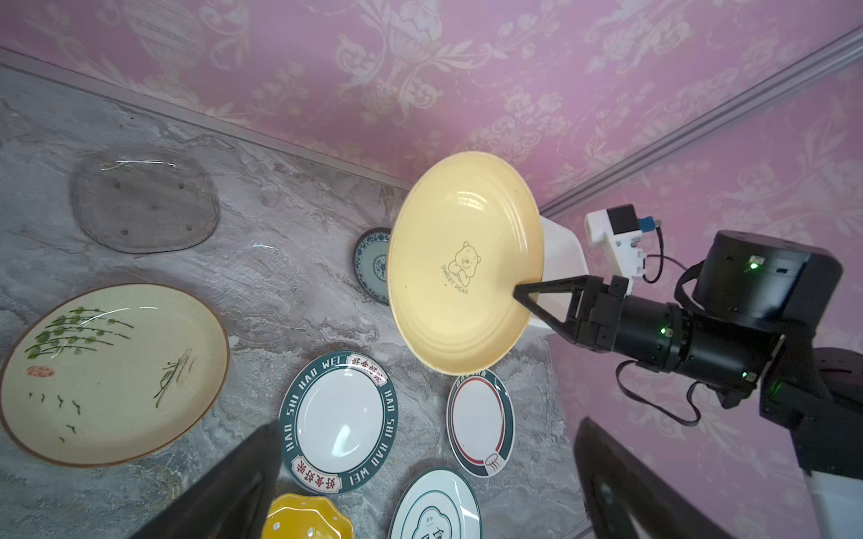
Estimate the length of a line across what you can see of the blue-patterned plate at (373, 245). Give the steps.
Real size ~ 12.5 cm
Edges: (371, 297), (372, 229)
Size in the image = sqrt((372 - 371)**2 + (297 - 229)**2) = 68 px
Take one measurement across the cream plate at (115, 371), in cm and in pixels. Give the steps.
Real size ~ 17.5 cm
Edges: (85, 293), (139, 456)
Size in the image = sqrt((139 - 85)**2 + (456 - 293)**2) = 172 px
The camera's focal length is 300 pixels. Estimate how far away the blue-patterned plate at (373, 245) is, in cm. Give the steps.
Depth = focal length * real size / size in the image = 300 * 12.5 / 68 = 55.1 cm
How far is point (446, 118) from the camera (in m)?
0.57
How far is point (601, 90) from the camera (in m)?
0.55
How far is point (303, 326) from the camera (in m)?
0.47
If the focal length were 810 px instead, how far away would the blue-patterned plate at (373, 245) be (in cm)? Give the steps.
Depth = focal length * real size / size in the image = 810 * 12.5 / 68 = 148.9 cm
